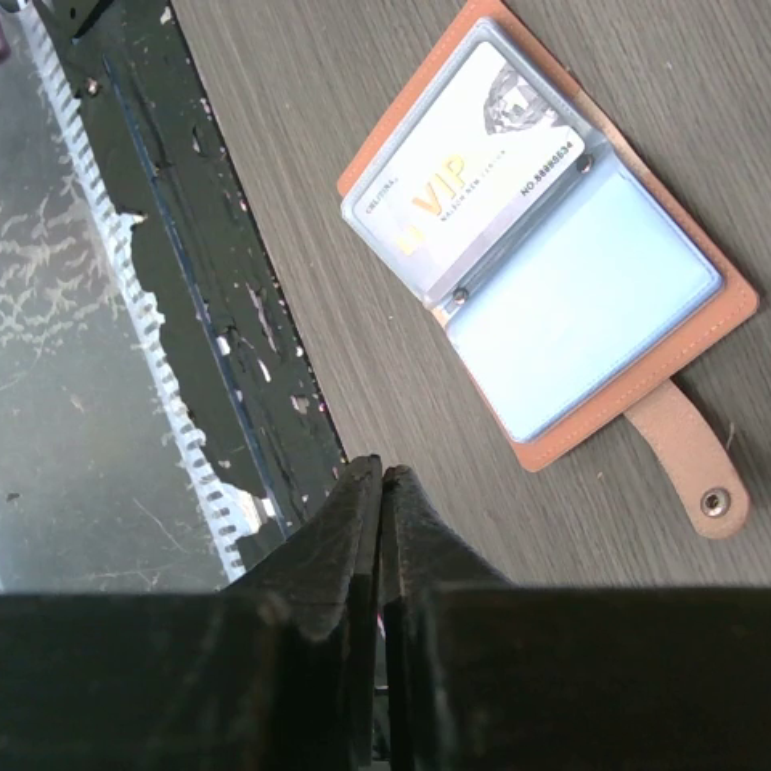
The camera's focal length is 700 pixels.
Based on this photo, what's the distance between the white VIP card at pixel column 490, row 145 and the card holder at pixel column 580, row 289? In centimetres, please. approx. 6.4 centimetres
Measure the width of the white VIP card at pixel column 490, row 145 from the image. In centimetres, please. approx. 5.5 centimetres
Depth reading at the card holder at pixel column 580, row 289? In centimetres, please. approx. 24.6 centimetres
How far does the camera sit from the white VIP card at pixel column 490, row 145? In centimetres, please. approx. 25.6 centimetres
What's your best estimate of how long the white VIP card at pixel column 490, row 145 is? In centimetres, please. approx. 8.7 centimetres
